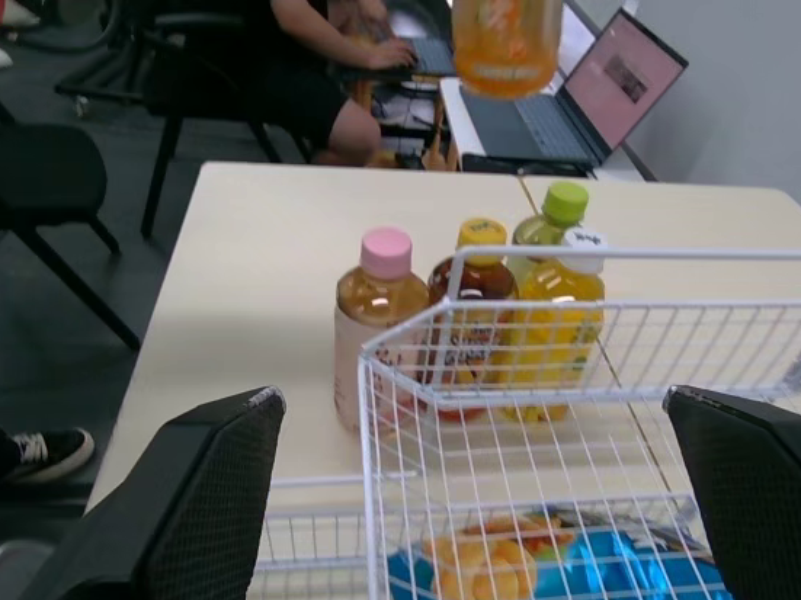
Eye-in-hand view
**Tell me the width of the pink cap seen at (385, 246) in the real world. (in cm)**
3.1

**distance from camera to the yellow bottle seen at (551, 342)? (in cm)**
34.3

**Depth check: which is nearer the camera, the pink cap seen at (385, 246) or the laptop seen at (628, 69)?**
pink cap

